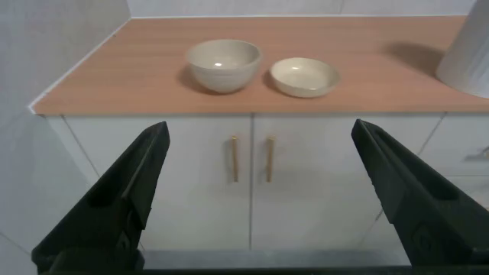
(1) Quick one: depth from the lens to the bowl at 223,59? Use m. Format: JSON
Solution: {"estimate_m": 0.562}
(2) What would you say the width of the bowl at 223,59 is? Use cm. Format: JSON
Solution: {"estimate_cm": 12.8}
